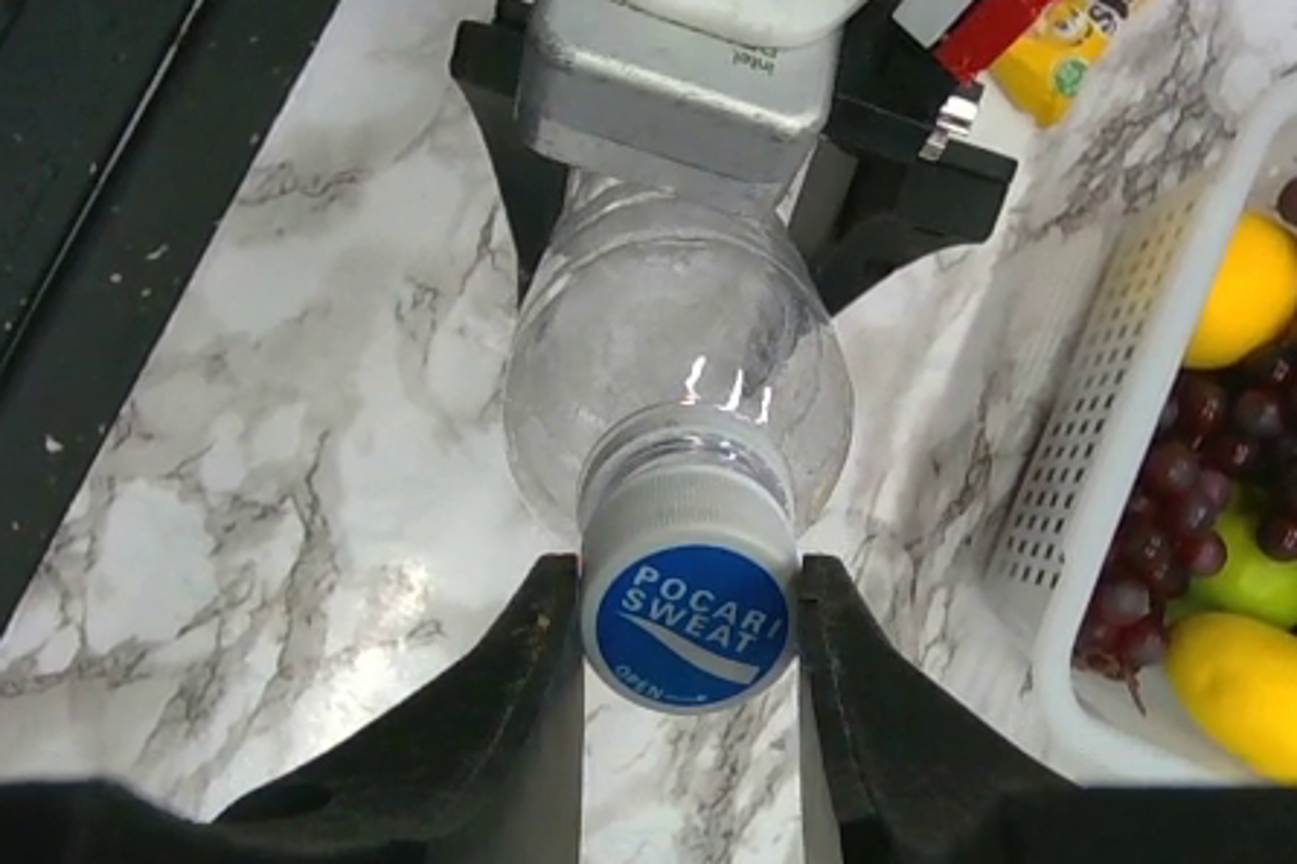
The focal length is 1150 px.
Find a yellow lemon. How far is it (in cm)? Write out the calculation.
Position in the image: (1257, 283)
Endpoints: (1227, 364), (1282, 227)
Span in the image = sqrt((1282 - 1227)^2 + (364 - 227)^2) = 148 px
Actual span ≈ 5.9 cm
Depth = focal length * actual span / span in the image = 1150 * 5.9 / 148 = 45.8 cm
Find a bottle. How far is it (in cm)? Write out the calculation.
Position in the image: (676, 376)
Endpoints: (507, 420), (832, 483)
Span in the image = sqrt((832 - 507)^2 + (483 - 420)^2) = 331 px
Actual span ≈ 5.1 cm
Depth = focal length * actual span / span in the image = 1150 * 5.1 / 331 = 17.7 cm
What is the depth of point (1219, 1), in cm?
52.1
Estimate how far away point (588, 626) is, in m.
0.133
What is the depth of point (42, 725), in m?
0.371
